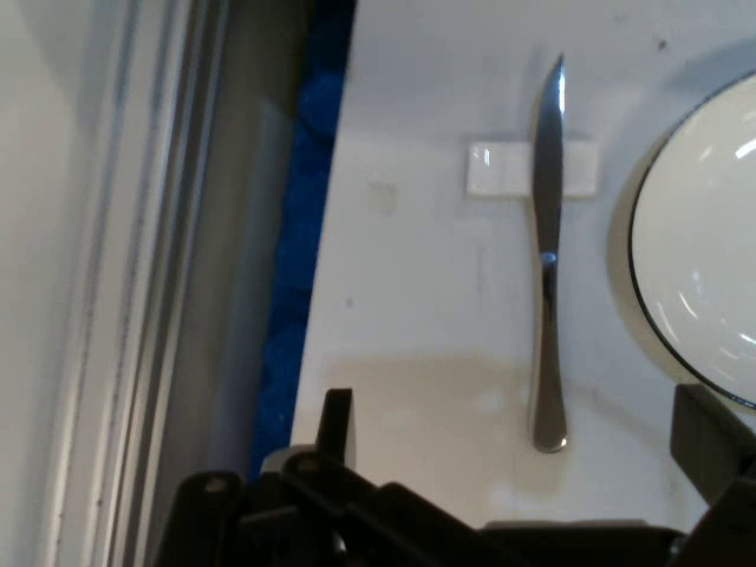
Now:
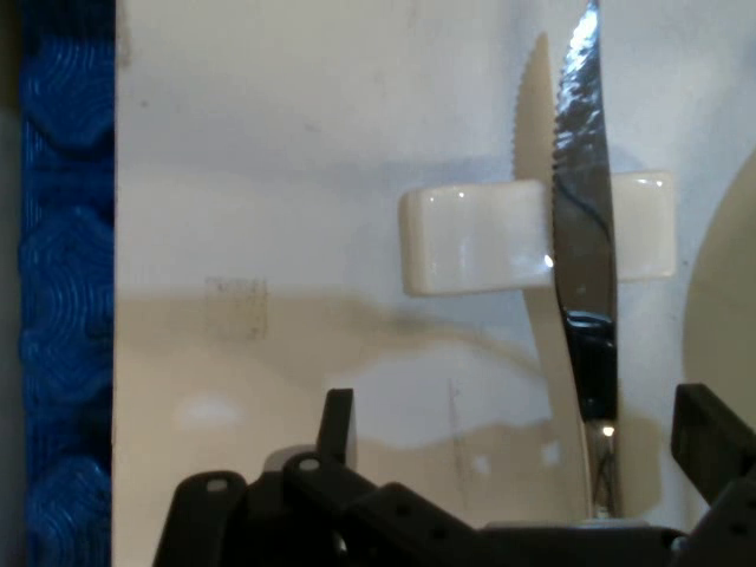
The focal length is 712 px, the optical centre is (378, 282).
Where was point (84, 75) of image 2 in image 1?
[335, 92]
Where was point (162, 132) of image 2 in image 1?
[361, 112]
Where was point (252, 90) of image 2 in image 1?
[404, 94]
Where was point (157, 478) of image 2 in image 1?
[337, 276]
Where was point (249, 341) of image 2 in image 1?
[387, 215]
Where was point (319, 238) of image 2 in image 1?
[426, 167]
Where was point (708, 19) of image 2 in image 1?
[639, 67]
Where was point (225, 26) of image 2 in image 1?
[396, 64]
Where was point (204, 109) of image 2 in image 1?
[381, 102]
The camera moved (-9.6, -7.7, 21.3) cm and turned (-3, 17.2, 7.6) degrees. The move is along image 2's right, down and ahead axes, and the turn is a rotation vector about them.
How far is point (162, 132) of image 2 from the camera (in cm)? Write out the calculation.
Match in image 1: (361, 112)
Lens distortion: small
With the camera's turn undone = (361, 112) rotated by (3, -17.2, -7.6) degrees = (110, 79)
Parallax in y = 79 - 132 = -53 px
Pixels from centre = 79 - 282 = -203 px
Depth = (focal length * move down - pixels from centre * move ahead) / parallax = (712 * (-7.7) - (-203) * 21.3) / (-53) = (-5482.4 - (-4323.9)) / (-53) = -1158.5 / (-53) = 21.9 cm
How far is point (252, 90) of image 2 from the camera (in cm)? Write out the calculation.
Match in image 1: (404, 94)
Lens distortion: small
With the camera's turn undone = (404, 94) rotated by (3, -17.2, -7.6) degrees = (155, 58)
Parallax in x = 155 - 252 = -97 px
Pixels from centre = 155 - 378 = -223 px
Depth = (focal length * move right - pixels from centre * move ahead) / parallax = (712 * (-9.6) - (-223) * 21.3) / (-97) = (-6835.2 - (-4749.9)) / (-97) = -2085.3 / (-97) = 21.5 cm
